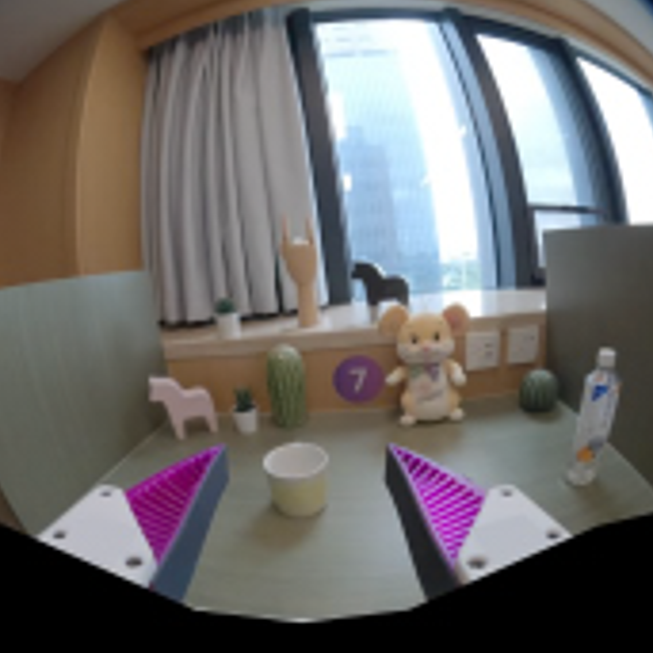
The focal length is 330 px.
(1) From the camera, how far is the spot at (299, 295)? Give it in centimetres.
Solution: Roughly 84.7 cm.
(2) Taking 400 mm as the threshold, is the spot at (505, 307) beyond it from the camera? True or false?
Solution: True.
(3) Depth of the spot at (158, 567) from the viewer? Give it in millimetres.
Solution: Roughly 61 mm.
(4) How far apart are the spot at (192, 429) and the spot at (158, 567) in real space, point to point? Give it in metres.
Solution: Roughly 0.766 m.
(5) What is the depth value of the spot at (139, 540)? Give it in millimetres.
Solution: Roughly 67 mm.
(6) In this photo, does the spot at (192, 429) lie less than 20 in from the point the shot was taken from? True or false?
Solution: False.
